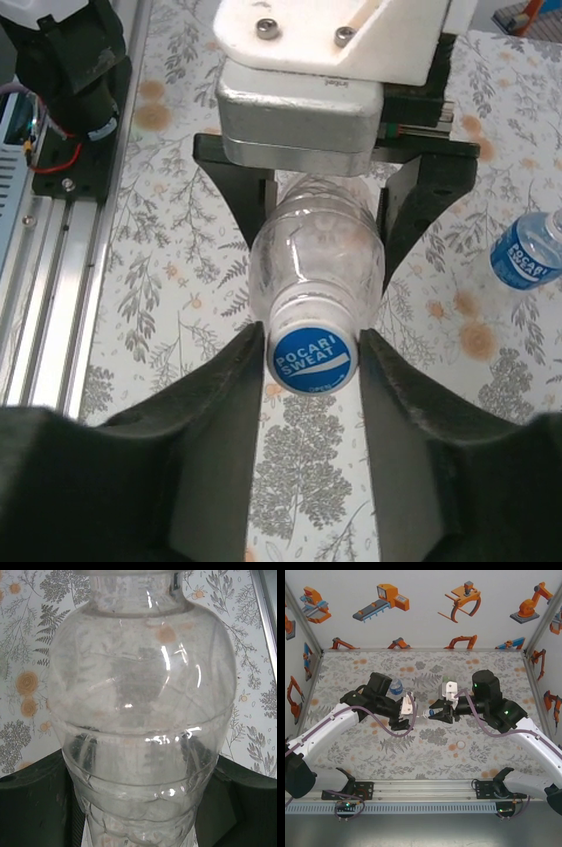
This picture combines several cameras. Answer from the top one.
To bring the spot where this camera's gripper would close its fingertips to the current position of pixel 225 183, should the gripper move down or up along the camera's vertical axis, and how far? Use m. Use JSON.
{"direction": "up", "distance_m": 0.059}

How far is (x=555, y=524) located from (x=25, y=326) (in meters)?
0.47

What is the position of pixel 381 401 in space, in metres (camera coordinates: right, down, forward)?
(0.022, 0.026, 0.097)

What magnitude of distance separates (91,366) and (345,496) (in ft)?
0.82

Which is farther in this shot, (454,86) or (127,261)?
(454,86)

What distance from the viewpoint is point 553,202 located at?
1.826 ft

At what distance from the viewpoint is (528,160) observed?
57.9 cm

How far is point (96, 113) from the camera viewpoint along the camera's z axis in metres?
0.48

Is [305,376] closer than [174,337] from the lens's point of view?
Yes

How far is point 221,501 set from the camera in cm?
8.6

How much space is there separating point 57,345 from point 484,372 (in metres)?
0.41

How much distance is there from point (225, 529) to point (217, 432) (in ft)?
0.07

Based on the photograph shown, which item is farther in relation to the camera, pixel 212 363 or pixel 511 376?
pixel 511 376

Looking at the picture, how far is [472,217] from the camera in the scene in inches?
20.95

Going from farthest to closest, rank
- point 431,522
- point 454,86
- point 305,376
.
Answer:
point 454,86 > point 305,376 > point 431,522

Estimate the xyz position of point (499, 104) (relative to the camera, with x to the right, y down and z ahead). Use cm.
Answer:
(30.3, -24.5, 61.4)

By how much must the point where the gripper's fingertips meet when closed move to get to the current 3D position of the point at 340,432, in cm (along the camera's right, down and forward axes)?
(4.5, 12.0, 27.0)

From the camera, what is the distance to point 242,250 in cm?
48.1

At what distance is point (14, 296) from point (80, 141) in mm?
175

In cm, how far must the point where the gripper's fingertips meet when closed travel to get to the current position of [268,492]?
29.4

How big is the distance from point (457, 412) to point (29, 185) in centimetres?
50.9

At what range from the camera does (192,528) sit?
7.0 centimetres

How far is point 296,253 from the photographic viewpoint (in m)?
0.17

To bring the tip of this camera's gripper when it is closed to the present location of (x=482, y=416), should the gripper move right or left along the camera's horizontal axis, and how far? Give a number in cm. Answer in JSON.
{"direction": "right", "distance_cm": 2.5}

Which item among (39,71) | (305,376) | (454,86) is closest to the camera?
(305,376)

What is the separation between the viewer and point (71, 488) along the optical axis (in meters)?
0.04

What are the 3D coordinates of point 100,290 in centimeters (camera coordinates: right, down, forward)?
(-17.0, 0.9, 44.9)
